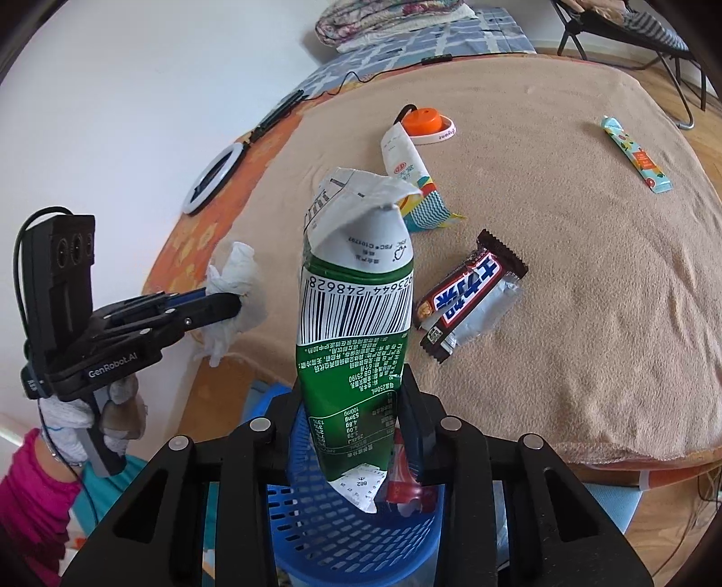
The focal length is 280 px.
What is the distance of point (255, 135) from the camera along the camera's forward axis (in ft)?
2.067

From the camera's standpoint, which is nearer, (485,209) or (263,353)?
(485,209)

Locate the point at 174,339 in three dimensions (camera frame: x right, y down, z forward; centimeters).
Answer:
(-11.2, 2.7, 13.9)

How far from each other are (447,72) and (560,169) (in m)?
0.300

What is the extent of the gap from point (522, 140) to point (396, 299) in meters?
0.253

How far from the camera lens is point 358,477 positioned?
111mm

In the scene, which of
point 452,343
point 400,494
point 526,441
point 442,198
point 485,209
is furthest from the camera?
point 400,494

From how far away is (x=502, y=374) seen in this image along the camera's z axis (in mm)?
147

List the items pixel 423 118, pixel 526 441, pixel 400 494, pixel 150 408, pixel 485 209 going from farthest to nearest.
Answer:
pixel 150 408, pixel 400 494, pixel 423 118, pixel 485 209, pixel 526 441

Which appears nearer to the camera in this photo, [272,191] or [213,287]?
[213,287]

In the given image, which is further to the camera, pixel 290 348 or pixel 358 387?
pixel 290 348

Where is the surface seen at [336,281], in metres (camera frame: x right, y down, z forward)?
(-0.007, -0.003, 0.082)

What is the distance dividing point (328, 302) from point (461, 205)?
0.177 m

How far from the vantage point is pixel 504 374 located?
147 millimetres

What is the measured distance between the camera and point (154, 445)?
683 mm

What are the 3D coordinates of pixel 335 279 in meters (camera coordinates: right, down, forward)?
(-0.008, -0.004, 0.082)

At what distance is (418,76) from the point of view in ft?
1.200

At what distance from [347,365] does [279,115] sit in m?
0.775

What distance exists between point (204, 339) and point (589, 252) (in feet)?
0.912

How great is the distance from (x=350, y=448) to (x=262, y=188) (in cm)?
42.6

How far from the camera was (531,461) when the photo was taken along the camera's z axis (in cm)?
5.7

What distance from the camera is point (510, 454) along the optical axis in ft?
0.216

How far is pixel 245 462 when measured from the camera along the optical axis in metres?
0.059
